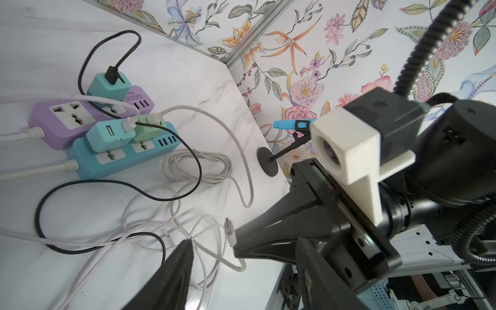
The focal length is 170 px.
hey, could you tell me where the plug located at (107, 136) is compared to the gripper's fingertips? i'd like x, y, z in centimeters, with the camera's axes being x right, y down, z forward. (-16.5, -6.7, 11.2)
